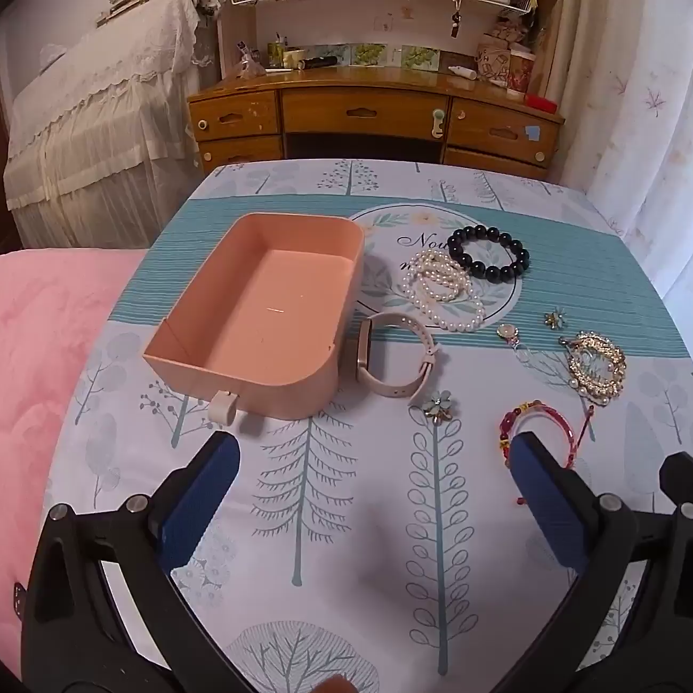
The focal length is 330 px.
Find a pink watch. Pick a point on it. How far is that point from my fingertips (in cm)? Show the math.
Where the fingertips would meet: pixel (375, 420), depth: about 13.1 cm
Pink watch: pixel (385, 319), depth: about 25.5 cm
Forward = object depth - fingertip depth = 25.5 - 13.1 = 12.4 cm
Right of the fingertips: about 0.7 cm
Down from the fingertips: about -4.7 cm
Straight-line distance = sqrt(forward^2 + right^2 + down^2) = sqrt(12.4^2 + 0.7^2 + (-4.7)^2) = 13.3 cm
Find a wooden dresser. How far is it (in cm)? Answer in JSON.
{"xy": [405, 114], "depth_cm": 78.0}
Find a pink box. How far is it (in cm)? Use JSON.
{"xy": [255, 328], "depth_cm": 26.0}
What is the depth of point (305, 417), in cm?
21.4
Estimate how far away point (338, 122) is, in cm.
82.2
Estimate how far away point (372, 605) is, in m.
0.14
